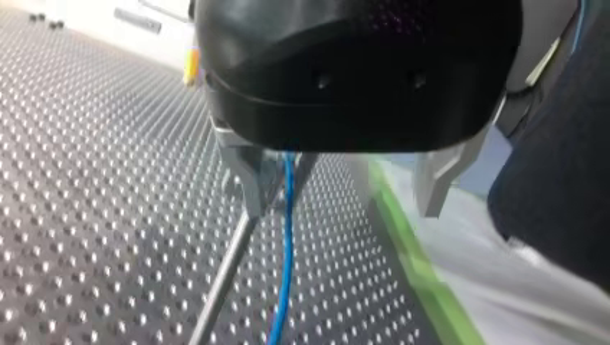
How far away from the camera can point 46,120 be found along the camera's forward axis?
0.403 meters

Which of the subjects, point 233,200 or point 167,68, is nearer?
point 233,200

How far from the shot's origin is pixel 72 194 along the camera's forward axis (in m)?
0.319

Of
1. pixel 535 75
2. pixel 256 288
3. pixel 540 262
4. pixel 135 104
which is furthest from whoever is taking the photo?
pixel 535 75

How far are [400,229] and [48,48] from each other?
0.520 m

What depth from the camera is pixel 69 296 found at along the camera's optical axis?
0.236 meters

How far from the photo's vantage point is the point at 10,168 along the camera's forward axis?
1.032ft

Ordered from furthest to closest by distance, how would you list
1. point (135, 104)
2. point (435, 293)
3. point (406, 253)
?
point (135, 104) > point (406, 253) > point (435, 293)

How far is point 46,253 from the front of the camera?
0.257 meters

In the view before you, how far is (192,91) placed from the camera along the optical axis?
691mm

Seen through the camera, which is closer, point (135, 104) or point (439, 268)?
point (439, 268)

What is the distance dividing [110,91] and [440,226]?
1.563 feet

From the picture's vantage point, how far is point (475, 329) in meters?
0.390

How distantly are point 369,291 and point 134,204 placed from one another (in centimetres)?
20.3

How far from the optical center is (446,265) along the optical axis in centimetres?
49.7

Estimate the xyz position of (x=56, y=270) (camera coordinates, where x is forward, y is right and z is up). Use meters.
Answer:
(0.249, -0.143, -0.048)

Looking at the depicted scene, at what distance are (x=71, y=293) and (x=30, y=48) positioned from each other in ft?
1.505

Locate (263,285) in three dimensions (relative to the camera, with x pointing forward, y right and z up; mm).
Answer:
(316, -33, -72)

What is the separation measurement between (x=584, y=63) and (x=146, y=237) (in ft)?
2.579

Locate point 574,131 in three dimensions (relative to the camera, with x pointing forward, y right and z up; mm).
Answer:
(751, 453, 94)

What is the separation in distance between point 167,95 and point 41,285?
1.403 feet

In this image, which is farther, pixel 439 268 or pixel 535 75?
pixel 535 75

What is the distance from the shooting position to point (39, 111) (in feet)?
1.363
